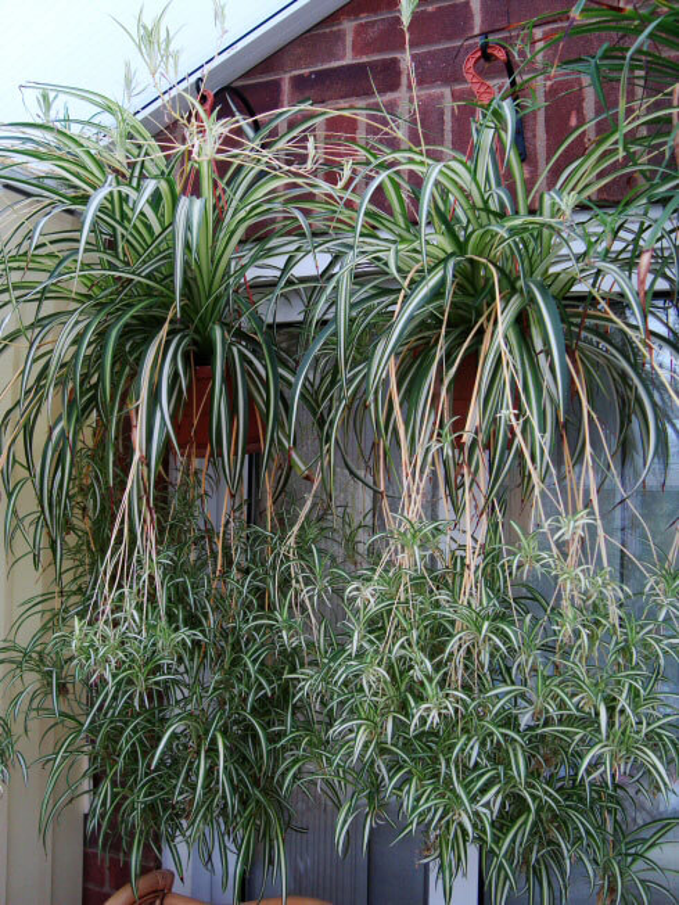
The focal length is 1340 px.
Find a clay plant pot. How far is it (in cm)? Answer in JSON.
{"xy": [200, 416], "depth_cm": 228.7}
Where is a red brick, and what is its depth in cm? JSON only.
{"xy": [348, 81], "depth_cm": 260.9}
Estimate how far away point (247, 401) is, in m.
2.185
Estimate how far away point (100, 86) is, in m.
2.584
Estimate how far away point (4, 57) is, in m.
2.428
